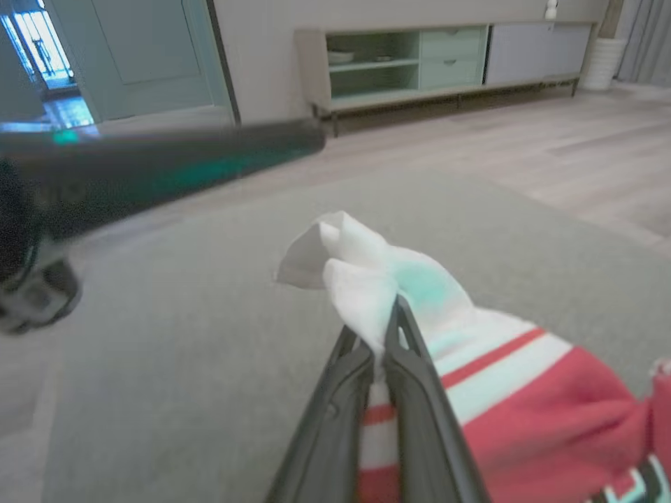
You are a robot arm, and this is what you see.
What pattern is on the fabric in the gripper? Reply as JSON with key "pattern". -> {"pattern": "stripes"}
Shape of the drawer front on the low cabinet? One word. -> rectangular
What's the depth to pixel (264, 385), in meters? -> 0.20 meters
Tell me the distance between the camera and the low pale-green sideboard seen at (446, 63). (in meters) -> 1.97 meters
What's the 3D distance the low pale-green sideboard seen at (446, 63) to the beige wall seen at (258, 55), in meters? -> 1.03 meters
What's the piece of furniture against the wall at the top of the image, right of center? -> a low sideboard
